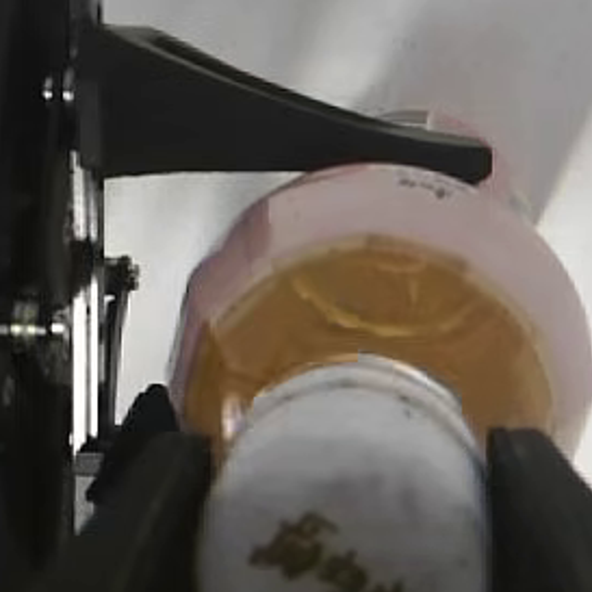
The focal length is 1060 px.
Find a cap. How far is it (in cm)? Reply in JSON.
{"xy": [341, 562], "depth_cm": 10.2}
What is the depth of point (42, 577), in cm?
8.7
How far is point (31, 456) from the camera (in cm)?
18.8
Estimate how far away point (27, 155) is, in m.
0.173
